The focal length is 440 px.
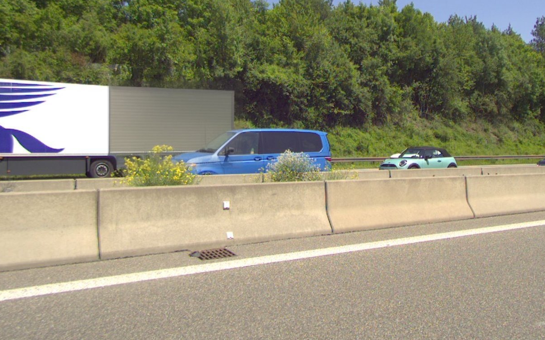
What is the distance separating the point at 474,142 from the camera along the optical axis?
157 ft

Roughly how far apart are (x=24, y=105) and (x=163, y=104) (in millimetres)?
5605

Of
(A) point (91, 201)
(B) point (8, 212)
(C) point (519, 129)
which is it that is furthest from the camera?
(C) point (519, 129)

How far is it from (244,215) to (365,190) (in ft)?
7.78

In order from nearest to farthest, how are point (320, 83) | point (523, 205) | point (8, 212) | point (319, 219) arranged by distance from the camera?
point (8, 212) → point (319, 219) → point (523, 205) → point (320, 83)

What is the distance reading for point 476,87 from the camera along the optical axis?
55.2 meters

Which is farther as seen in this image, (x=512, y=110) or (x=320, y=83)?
(x=512, y=110)

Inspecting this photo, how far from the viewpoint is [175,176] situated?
23.1 ft

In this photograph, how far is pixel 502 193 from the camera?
31.5 feet

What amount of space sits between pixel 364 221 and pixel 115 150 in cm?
1490

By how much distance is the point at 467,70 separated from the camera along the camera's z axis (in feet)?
175

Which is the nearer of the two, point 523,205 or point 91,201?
point 91,201

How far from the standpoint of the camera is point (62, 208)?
5.48 meters

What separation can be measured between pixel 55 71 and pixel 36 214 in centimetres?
2845

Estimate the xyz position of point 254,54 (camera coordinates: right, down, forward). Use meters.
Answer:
(-1.59, -10.05, 39.63)

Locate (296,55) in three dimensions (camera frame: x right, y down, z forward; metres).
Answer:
(2.08, -9.61, 38.32)

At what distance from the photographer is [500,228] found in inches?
298

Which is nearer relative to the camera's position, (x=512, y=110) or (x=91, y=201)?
(x=91, y=201)

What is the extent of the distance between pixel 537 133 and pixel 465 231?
182 ft

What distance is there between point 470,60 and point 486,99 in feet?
16.6

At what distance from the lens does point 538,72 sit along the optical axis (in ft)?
196

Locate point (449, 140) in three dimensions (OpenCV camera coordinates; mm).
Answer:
(18626, -3057, 46037)

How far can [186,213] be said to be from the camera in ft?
20.5
